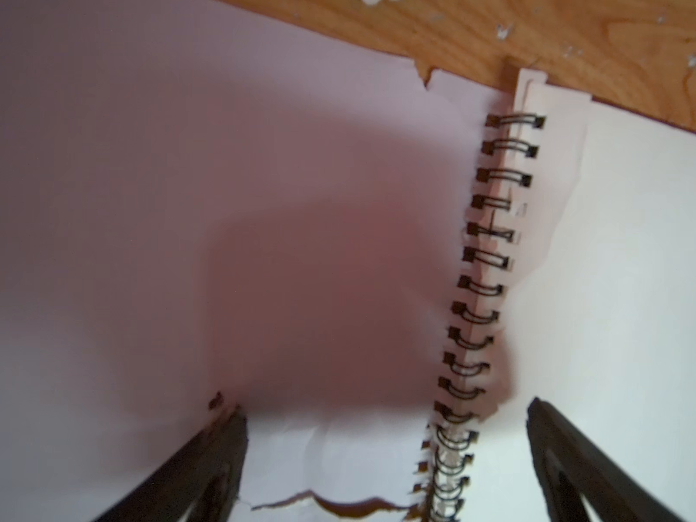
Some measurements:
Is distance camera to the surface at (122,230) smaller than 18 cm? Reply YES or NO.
YES.

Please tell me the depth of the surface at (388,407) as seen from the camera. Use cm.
10.4 cm.

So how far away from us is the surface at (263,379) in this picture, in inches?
3.9 in.

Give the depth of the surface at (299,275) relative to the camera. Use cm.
9.5 cm.

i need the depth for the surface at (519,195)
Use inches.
3.6 in.

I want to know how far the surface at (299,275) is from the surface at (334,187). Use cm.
2.8 cm.

